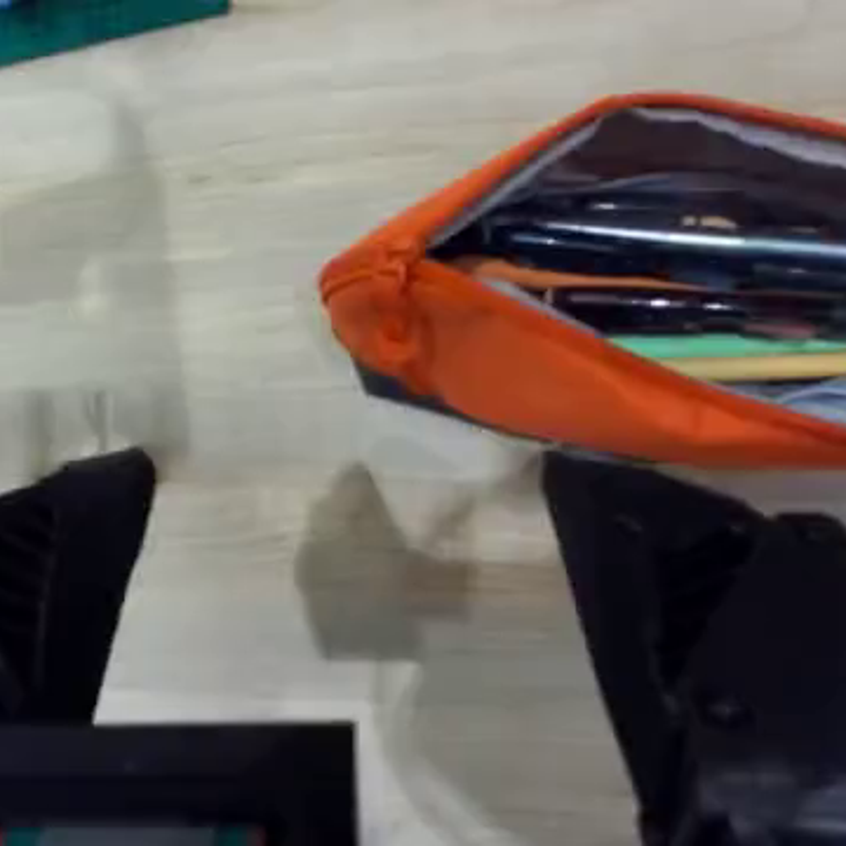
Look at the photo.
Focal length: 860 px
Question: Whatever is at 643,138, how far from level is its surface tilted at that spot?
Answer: 85 deg

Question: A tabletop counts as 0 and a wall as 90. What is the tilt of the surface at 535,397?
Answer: 66 deg

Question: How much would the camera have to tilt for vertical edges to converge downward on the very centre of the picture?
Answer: 12 deg

